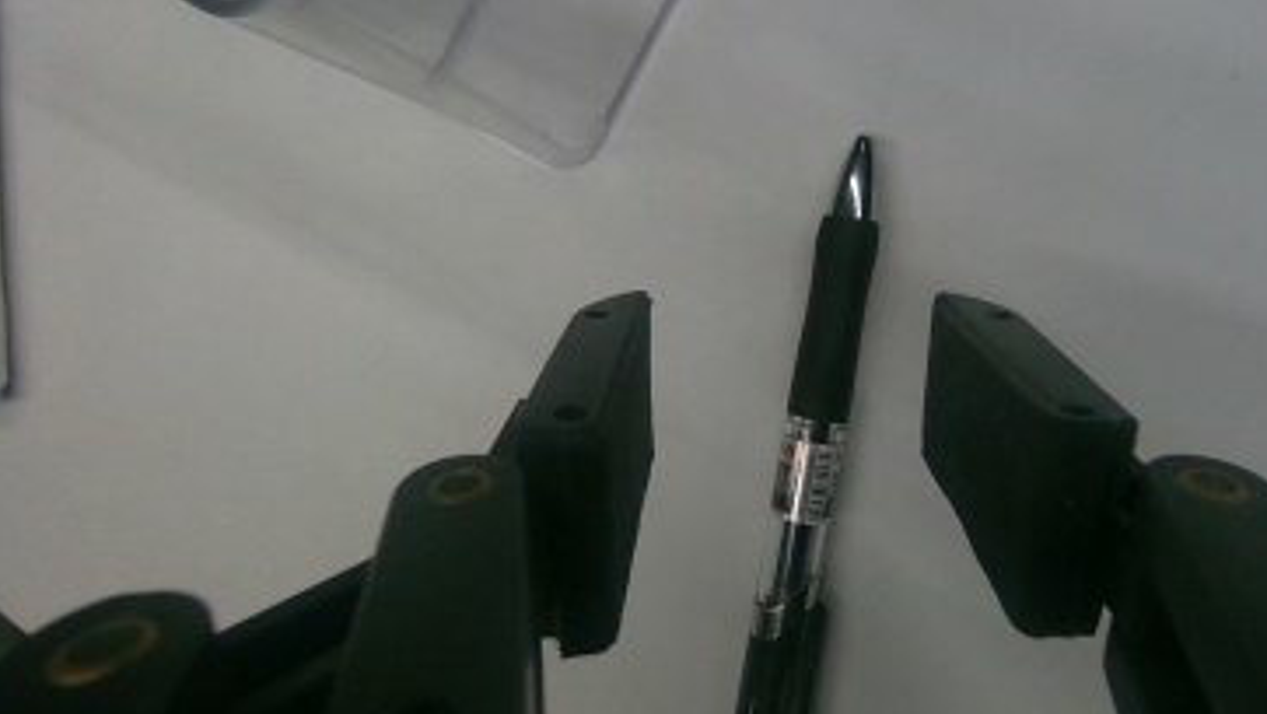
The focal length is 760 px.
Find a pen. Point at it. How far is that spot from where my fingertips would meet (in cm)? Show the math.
Where the fingertips would meet: at (770, 348), depth ≈ 11.2 cm
Pen: at (778, 666), depth ≈ 14.5 cm
Ahead = object depth - fingertip depth = 14.5 - 11.2 = 3.3 cm
Right of the fingertips ≈ 0.4 cm
Down from the fingertips ≈ 6.3 cm
Total distance = √(ahead² + right² + down²) = √(3.3² + 0.4² + 6.3²) = 7.1 cm
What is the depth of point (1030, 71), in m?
0.144
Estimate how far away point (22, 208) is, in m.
0.198
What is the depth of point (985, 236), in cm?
14.5
